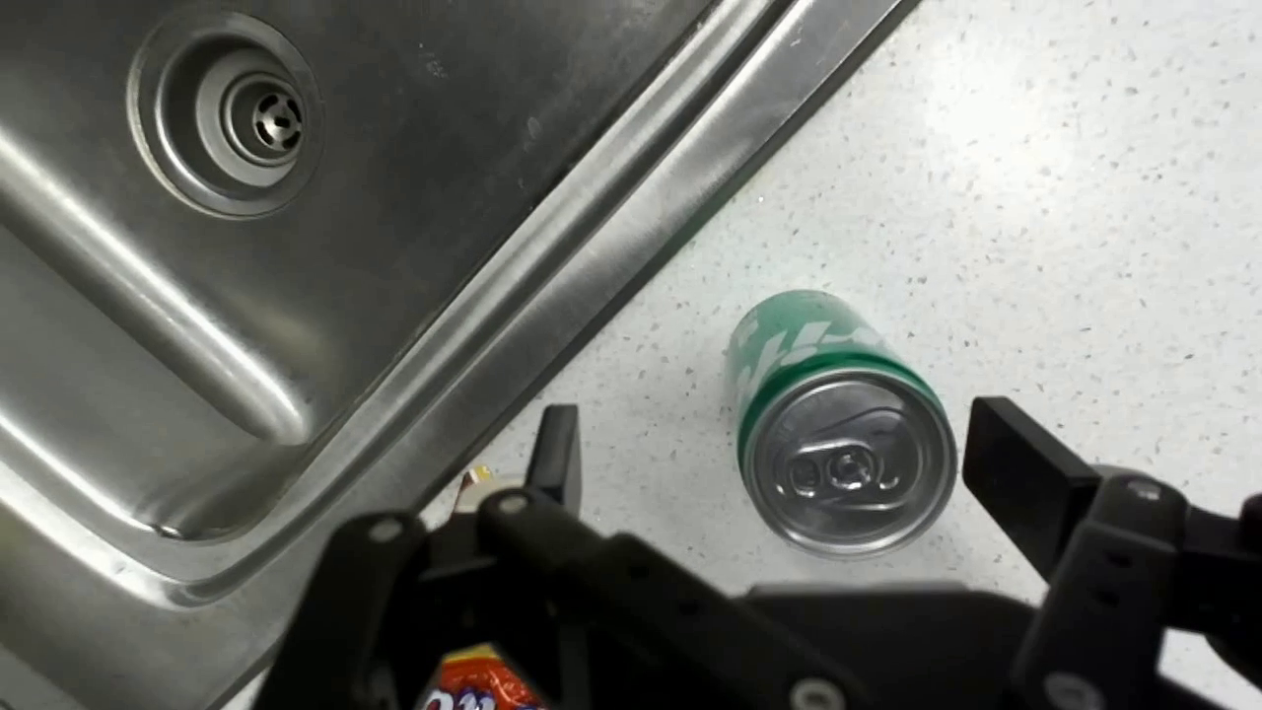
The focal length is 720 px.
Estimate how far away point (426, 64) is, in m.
0.393
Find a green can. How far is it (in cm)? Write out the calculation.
Location: (843, 430)
Edge pixels: (754, 501), (900, 359)
Size in the image = √((900 - 754)² + (501 - 359)²) = 204 px
Actual size ≈ 5.3 cm
Distance from the camera = focal length × actual size / size in the image = 720 × 5.3 / 204 = 18.7 cm
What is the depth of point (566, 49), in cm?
38.2
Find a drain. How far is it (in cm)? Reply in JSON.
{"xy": [221, 87], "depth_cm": 44.0}
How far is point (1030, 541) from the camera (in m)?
0.136
